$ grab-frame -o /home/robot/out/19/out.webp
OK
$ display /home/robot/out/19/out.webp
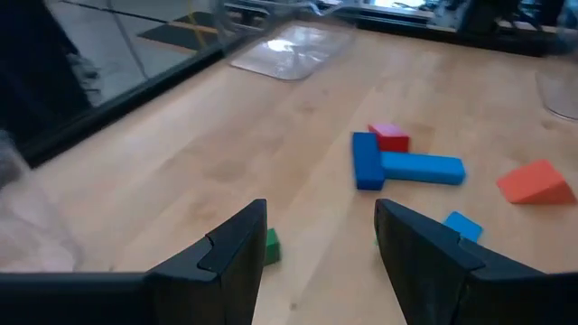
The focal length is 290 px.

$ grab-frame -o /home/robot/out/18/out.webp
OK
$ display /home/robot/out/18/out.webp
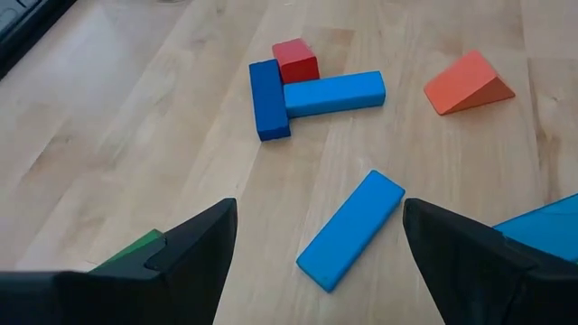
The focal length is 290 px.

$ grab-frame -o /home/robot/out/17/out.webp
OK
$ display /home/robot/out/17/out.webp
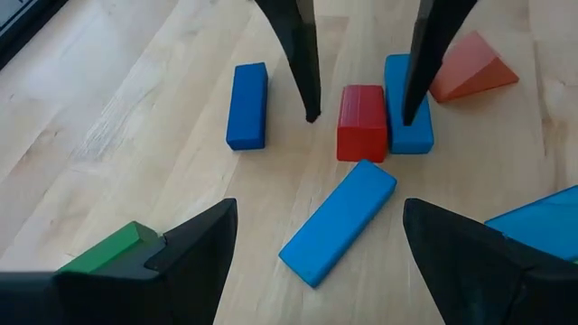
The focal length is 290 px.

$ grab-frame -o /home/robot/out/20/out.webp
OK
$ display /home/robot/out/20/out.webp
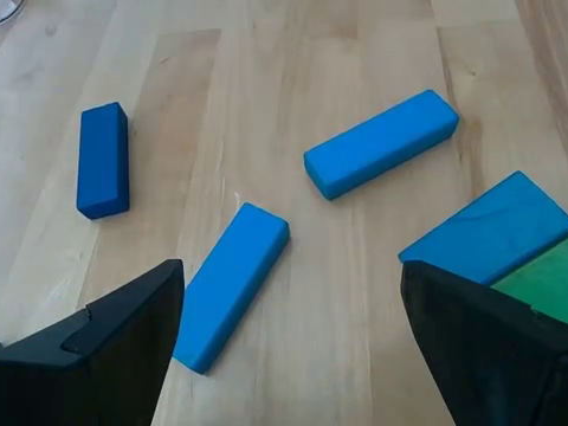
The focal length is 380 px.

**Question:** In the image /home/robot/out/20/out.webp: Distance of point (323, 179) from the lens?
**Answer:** around 0.186 meters

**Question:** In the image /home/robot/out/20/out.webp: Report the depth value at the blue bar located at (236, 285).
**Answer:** around 0.165 meters

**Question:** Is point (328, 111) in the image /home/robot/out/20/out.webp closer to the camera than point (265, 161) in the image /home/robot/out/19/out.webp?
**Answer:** yes

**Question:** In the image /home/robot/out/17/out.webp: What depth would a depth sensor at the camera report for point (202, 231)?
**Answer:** around 0.077 meters

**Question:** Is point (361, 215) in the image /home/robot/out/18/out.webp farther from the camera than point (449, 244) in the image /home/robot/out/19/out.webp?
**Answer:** yes

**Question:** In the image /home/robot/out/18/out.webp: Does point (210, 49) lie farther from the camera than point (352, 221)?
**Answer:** yes

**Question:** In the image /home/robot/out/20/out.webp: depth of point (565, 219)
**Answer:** around 0.154 meters

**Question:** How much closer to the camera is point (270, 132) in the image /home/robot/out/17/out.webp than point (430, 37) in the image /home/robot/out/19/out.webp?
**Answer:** 0.330 meters

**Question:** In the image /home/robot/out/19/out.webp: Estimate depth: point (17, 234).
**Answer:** around 0.241 meters

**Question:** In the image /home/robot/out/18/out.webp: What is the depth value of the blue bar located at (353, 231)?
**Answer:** around 0.170 meters

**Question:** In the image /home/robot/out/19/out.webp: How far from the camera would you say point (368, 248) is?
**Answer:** around 0.227 meters

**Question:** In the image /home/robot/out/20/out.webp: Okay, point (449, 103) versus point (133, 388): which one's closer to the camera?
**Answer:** point (133, 388)

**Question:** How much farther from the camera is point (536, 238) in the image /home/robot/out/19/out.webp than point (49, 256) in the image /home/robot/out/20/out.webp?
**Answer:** 0.032 meters

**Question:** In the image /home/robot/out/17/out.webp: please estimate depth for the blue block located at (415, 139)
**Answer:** around 0.178 meters

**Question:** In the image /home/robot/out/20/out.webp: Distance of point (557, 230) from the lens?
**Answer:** around 0.154 meters

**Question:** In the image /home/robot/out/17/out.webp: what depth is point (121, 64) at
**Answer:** around 0.281 meters

